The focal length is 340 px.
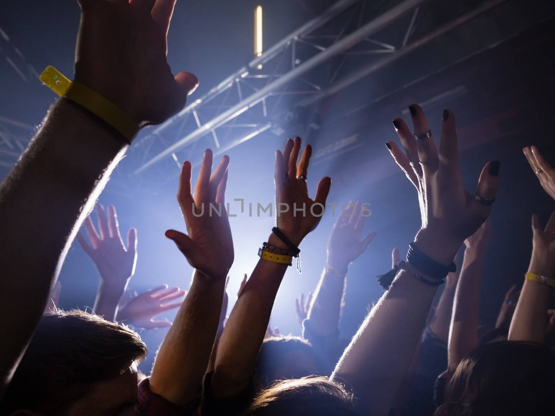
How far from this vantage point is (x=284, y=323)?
6.75m

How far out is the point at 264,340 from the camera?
211 centimetres

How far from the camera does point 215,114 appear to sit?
16.5 ft

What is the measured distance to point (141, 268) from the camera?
7.75 m

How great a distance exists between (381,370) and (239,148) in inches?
203

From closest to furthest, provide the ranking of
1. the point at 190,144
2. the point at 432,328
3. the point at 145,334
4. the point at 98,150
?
the point at 98,150 < the point at 432,328 < the point at 145,334 < the point at 190,144

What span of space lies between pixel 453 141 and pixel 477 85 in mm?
3463

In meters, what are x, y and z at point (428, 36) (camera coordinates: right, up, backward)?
(1.43, 1.62, -3.24)

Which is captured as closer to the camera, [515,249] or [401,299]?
[401,299]

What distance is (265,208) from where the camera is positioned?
662 centimetres

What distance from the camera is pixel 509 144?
3716 millimetres

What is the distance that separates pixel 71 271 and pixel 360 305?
18.3 feet

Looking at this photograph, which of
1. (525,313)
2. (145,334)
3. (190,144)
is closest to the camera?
(525,313)

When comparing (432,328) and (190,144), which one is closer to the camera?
(432,328)

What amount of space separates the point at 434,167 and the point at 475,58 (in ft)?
11.1

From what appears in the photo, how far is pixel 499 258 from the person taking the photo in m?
3.68

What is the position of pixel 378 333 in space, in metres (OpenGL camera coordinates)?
(0.30, -0.37, -1.02)

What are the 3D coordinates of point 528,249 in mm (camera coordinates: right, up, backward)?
(2570, -424, -3505)

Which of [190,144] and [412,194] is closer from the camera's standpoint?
[412,194]

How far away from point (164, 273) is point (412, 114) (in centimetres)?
796

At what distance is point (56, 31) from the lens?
13.6 ft

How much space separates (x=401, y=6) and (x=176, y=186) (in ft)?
16.1

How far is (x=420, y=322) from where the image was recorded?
100 cm
